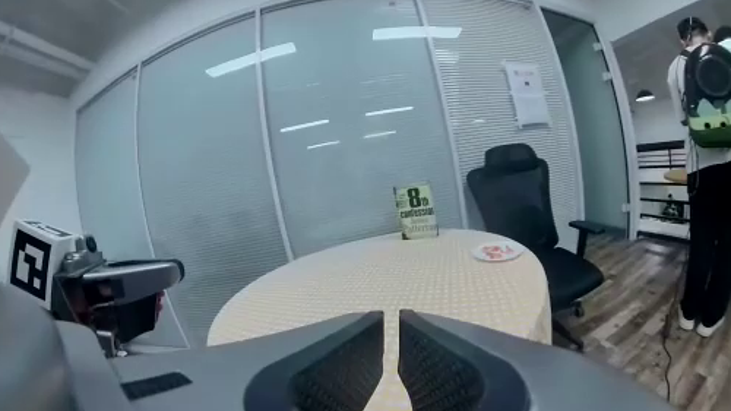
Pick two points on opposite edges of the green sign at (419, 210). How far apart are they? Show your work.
Actual size ~ 15.9 cm
Edges: (398, 214), (433, 208)
Size in the image = sqrt((433 - 398)**2 + (214 - 208)**2) = 36 px
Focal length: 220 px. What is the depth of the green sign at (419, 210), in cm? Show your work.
Distance from the camera = focal length * actual size / size in the image = 220 * 15.9 / 36 = 97.2 cm
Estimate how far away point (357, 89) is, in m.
1.23
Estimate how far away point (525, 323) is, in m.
0.32
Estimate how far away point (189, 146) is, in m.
1.11
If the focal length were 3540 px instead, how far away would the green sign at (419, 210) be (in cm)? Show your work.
Distance from the camera = focal length * actual size / size in the image = 3540 * 15.9 / 36 = 1563.5 cm
